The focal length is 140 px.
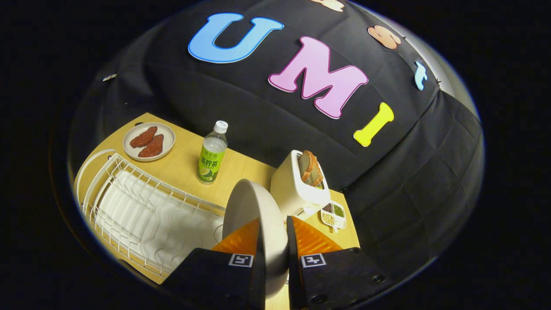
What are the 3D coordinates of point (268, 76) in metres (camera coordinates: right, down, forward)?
(-0.024, -0.312, 0.427)

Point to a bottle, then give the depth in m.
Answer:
[212, 153], 0.297 m

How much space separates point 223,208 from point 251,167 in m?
0.246

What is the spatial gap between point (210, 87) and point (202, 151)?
30.3cm

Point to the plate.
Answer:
(269,212)

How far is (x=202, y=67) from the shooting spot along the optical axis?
36.5cm

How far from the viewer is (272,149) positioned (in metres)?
0.627

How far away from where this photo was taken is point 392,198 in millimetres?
648

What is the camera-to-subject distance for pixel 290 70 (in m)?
0.418

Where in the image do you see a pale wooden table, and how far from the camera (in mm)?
(241, 170), 480 mm

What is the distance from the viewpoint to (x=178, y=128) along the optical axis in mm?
469

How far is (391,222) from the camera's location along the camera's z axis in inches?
22.59

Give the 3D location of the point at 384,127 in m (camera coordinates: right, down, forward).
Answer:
(0.604, -0.187, 0.614)

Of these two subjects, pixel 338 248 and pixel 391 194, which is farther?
pixel 391 194

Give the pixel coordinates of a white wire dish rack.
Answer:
(140, 212)

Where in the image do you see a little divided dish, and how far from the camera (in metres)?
(333, 214), 0.497 metres

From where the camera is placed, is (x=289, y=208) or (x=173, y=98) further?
(x=173, y=98)

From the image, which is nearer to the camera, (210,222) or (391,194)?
(210,222)

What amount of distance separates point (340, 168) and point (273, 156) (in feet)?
1.379

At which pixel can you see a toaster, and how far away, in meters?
(295, 186), 0.325 meters

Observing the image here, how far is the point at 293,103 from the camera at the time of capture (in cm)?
50.3

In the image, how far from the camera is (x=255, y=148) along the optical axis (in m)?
0.614

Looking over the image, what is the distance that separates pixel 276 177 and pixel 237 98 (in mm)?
347
